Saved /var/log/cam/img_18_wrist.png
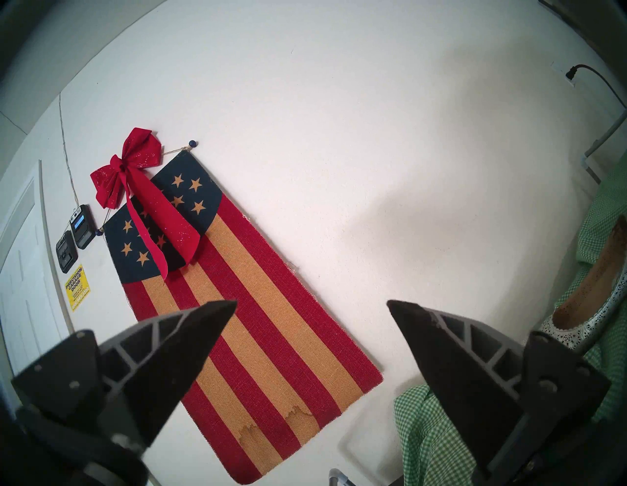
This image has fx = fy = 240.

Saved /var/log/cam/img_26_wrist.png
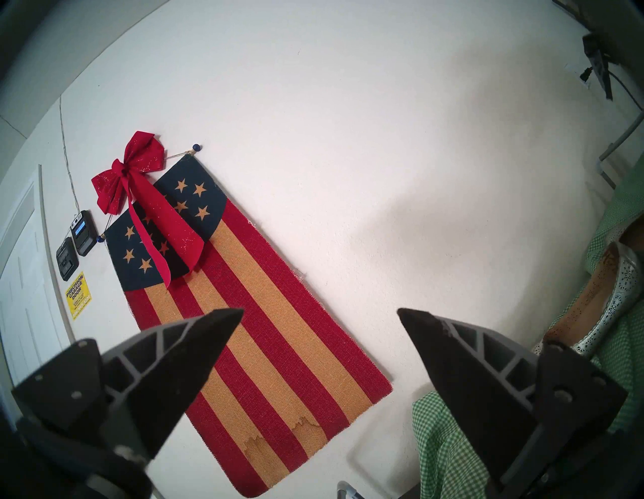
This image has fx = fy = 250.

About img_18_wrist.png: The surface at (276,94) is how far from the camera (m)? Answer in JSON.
{"value_m": 0.627}
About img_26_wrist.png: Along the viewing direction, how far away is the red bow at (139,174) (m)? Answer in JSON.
{"value_m": 0.596}
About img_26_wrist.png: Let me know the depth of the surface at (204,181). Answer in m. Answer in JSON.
{"value_m": 0.579}
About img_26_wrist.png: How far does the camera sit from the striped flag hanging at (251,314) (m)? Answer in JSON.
{"value_m": 0.471}
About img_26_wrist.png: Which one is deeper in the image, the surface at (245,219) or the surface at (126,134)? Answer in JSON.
{"value": "surface at (126,134)"}
